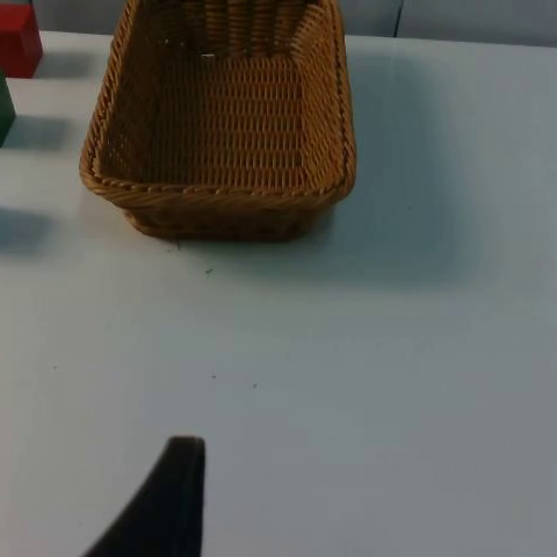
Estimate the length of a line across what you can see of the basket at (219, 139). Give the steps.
Real span ≈ 19.4 cm
Edge pixels: (92, 120), (351, 120)
Span in the image = 351 − 92 = 259 px
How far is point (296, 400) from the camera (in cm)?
45.0
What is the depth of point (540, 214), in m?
0.56
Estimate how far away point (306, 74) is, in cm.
66.0
